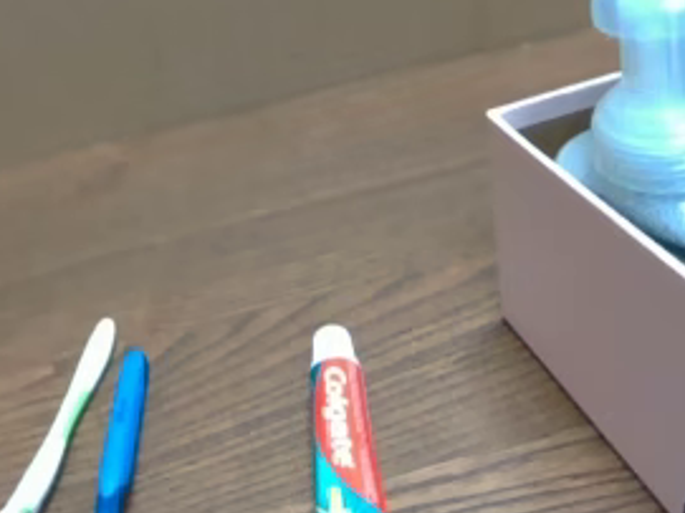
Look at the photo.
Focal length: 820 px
What's the distance from my viewpoint to the spot at [72, 54] in cm?
Answer:
The spot at [72, 54] sits about 55.9 centimetres away.
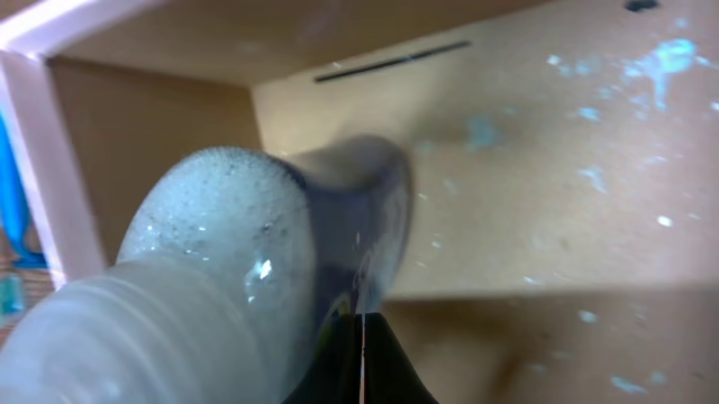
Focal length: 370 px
What's the distance from my viewpoint to the spot at [480, 266] in cm?
Answer:
The spot at [480, 266] sits about 15.9 centimetres away.
